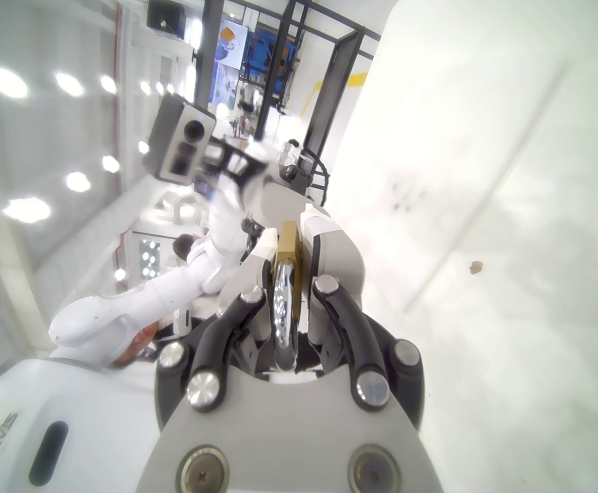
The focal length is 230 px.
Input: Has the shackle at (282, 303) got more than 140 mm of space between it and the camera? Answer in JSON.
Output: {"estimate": false}
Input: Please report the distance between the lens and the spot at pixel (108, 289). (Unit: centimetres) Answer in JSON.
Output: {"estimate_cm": 433.3}
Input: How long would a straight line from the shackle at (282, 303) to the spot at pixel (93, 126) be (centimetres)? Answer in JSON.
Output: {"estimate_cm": 503.1}
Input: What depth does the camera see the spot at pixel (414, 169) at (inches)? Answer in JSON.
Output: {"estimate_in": 12.1}
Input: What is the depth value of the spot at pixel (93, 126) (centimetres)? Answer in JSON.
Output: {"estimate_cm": 340.6}
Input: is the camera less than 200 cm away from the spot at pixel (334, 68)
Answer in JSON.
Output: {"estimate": true}
